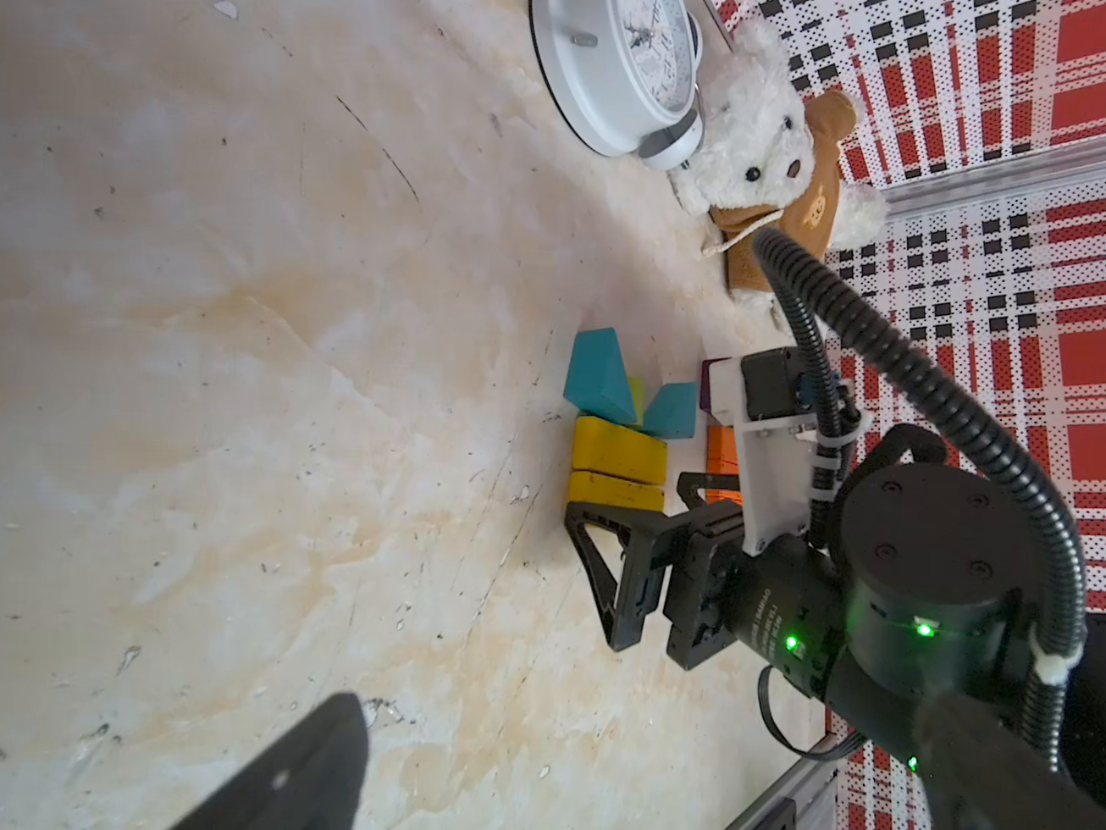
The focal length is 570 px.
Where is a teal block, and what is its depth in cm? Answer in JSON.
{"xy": [595, 377], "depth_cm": 33.5}
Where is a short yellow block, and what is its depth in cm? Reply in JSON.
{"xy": [612, 451], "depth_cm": 35.7}
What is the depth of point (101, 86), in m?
0.170
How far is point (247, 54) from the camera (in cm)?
20.4
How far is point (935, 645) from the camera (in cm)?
17.5
